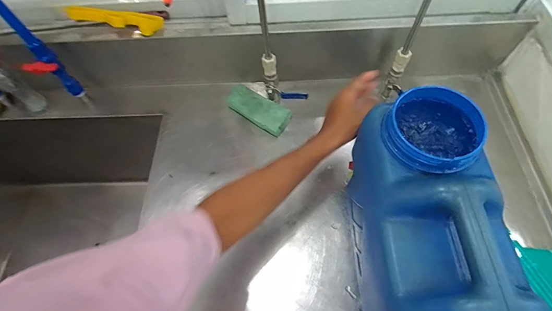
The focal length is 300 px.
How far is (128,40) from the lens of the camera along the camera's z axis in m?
0.63

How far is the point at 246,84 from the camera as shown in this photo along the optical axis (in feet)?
2.44

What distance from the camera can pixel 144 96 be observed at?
0.79m

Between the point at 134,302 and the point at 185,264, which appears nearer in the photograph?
the point at 134,302

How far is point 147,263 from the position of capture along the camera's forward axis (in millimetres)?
270

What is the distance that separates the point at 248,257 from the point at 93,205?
0.81 m

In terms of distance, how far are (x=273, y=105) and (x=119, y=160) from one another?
68.5 cm

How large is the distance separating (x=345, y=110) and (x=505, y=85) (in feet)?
1.54

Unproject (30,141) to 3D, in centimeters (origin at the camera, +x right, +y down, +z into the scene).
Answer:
(-70.8, -4.0, 87.6)

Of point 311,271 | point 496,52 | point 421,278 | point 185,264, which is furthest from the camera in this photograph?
point 496,52

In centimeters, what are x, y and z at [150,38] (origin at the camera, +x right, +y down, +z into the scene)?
(-25.9, -24.0, 62.6)

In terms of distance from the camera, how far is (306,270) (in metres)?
0.55

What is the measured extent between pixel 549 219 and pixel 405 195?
412 millimetres

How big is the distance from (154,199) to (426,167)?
1.650 feet

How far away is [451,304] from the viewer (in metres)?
0.29

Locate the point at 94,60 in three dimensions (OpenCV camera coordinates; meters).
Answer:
(-0.391, -0.205, 0.655)

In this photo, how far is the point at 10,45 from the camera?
0.63m

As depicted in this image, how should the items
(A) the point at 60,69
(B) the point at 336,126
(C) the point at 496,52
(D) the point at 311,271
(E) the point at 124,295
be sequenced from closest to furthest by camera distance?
(E) the point at 124,295, (B) the point at 336,126, (D) the point at 311,271, (A) the point at 60,69, (C) the point at 496,52

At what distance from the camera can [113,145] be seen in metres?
1.02

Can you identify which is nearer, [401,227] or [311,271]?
[401,227]

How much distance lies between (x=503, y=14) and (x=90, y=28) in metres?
0.88

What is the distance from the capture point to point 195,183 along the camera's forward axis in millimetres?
635
